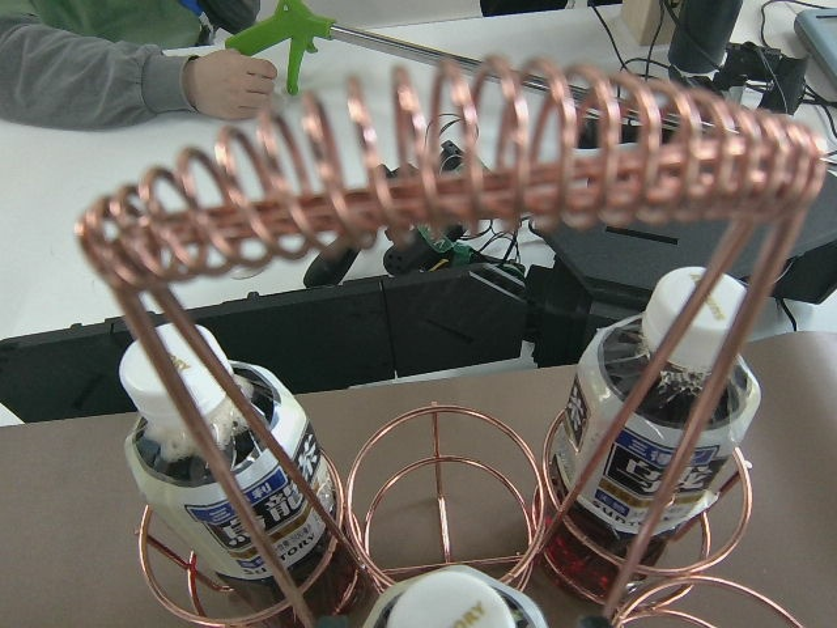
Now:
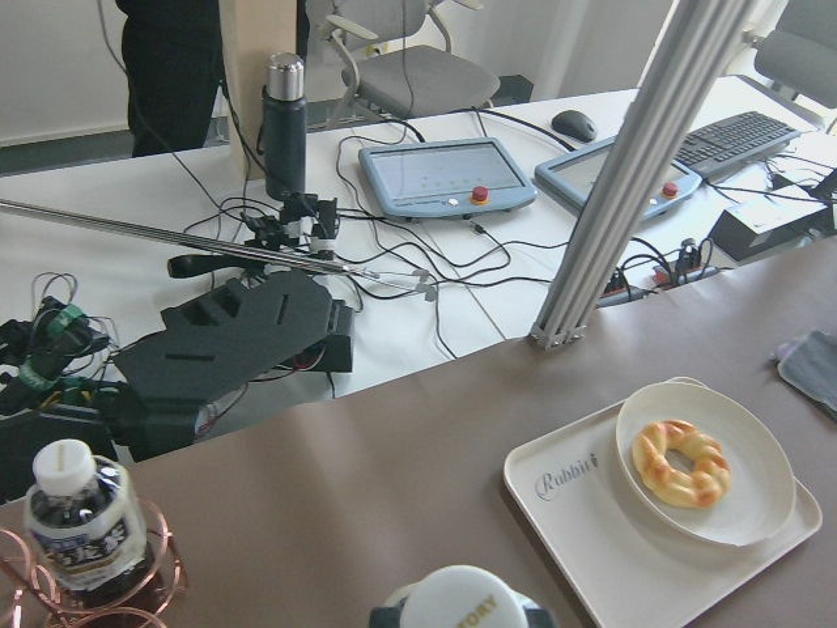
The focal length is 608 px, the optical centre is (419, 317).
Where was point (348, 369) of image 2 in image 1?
[813, 299]
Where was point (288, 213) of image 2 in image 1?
[729, 75]
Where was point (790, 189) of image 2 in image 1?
out of view
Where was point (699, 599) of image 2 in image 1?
out of view
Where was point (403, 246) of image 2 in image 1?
out of view
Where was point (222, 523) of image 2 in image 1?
hidden
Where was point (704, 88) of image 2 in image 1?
out of view
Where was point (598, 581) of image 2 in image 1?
out of view
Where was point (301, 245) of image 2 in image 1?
hidden
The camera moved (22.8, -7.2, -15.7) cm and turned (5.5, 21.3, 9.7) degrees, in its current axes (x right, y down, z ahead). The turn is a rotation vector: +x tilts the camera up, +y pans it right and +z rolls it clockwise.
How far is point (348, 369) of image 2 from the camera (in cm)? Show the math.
In image 1: (813, 299)
Lens distortion: small
Without the rotation = (813, 299) rotated by (-5.5, -21.3, -9.7) degrees = (542, 317)
Shift in x = 542 - 348 = 194 px
Pixels from centre = 542 - 419 = 123 px
Depth = (focal length * move right - pixels from centre * move ahead) / shift = (608 * 22.8 - 123 * (-15.7)) / 194 = (13862.4 - (-1931.1)) / 194 = 15793.5 / 194 = 81.4 cm
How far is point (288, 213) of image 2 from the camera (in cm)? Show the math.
In image 1: (729, 75)
Lens distortion: small
Without the rotation = (729, 75) rotated by (-5.5, -21.3, -9.7) degrees = (442, 135)
Shift in x = 442 - 288 = 154 px
Pixels from centre = 442 - 419 = 23 px
Depth = (focal length * move right - pixels from centre * move ahead) / shift = (608 * 22.8 - 23 * (-15.7)) / 154 = (13862.4 - (-361.1)) / 154 = 14223.5 / 154 = 92.4 cm
